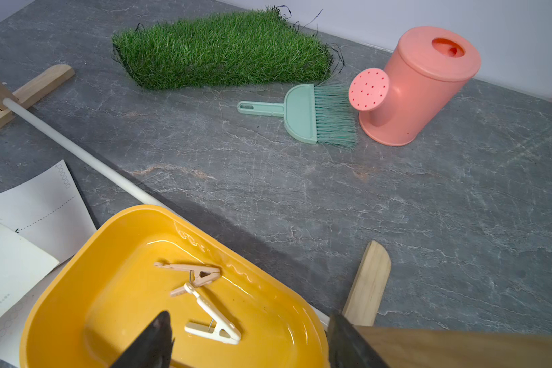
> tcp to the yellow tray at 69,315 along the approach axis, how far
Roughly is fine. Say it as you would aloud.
nine centimetres
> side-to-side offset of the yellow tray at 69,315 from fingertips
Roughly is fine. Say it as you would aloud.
eighteen centimetres left
